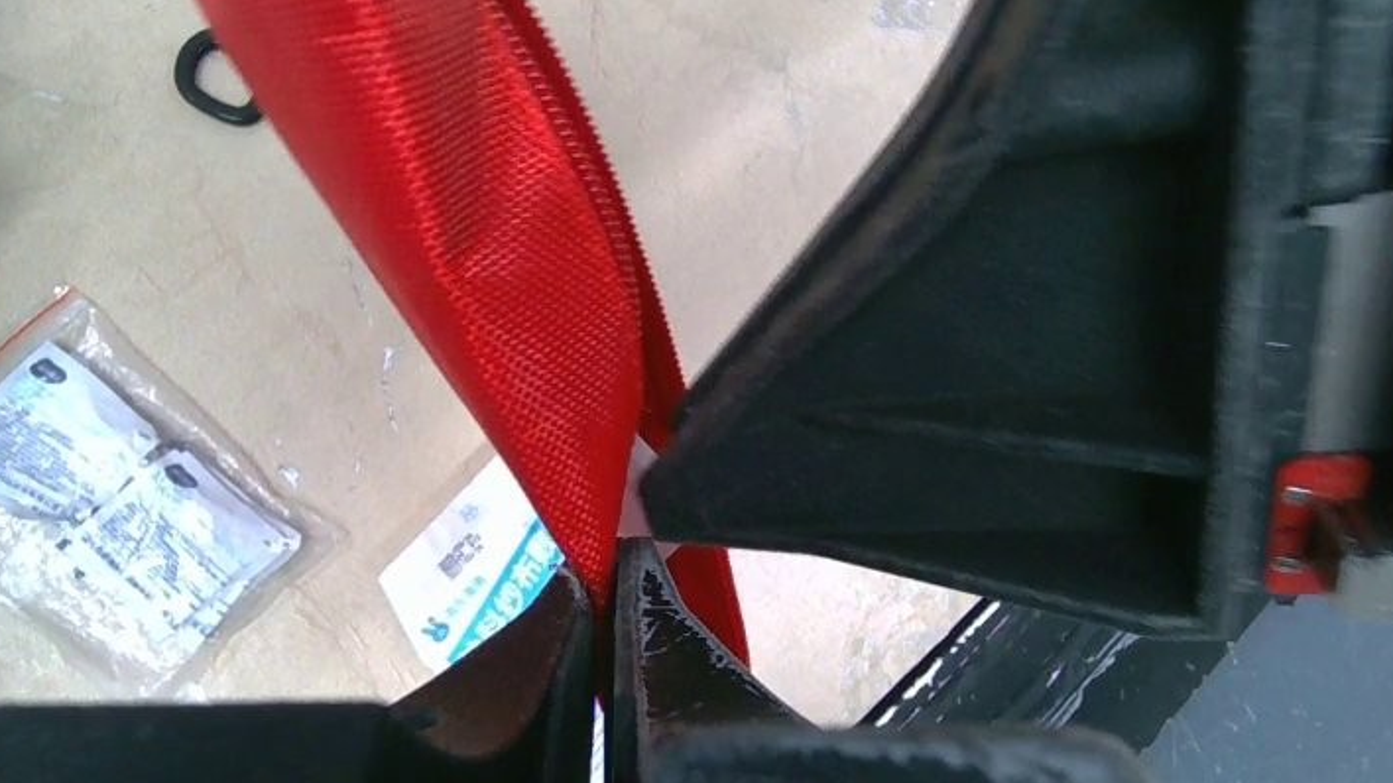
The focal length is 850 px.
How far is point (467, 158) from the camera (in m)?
0.094
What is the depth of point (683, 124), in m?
0.360
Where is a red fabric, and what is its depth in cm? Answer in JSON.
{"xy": [376, 30], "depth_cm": 8.4}
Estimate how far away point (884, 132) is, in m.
0.393
